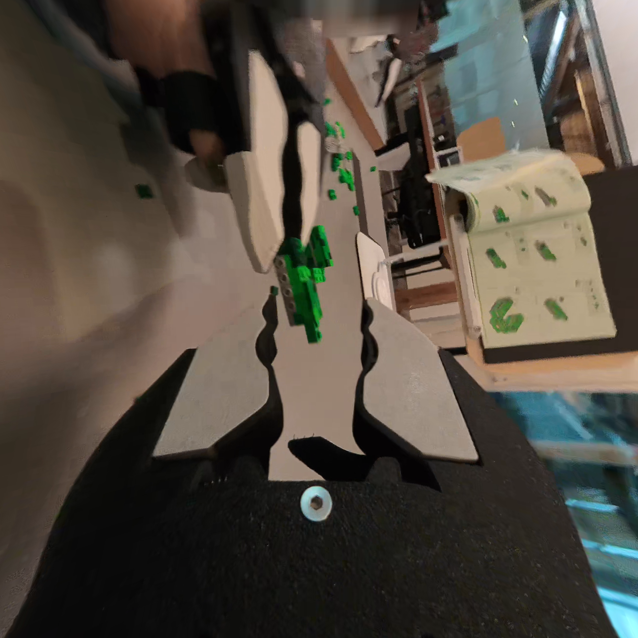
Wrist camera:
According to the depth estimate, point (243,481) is 6 centimetres from the camera.
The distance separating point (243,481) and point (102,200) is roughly 18 centimetres.
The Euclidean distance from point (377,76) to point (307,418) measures 77 centimetres.
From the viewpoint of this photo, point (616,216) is 41 centimetres away.
